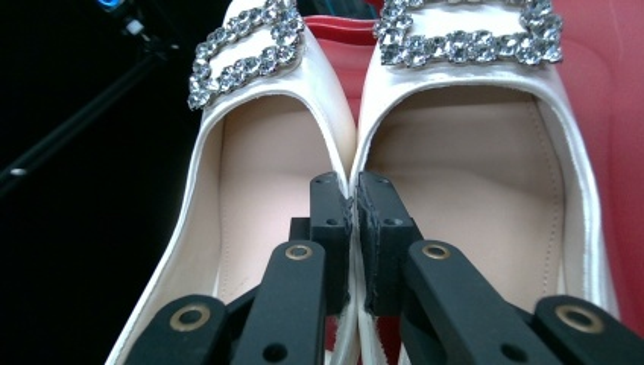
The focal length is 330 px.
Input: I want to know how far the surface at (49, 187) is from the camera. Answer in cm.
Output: 70.1 cm.
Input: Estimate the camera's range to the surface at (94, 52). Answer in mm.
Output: 708 mm.
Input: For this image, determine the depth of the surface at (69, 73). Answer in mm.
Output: 682 mm.
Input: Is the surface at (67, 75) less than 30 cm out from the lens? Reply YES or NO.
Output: NO.
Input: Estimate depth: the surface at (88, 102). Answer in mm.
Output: 720 mm.
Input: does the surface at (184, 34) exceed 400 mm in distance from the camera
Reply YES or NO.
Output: YES.
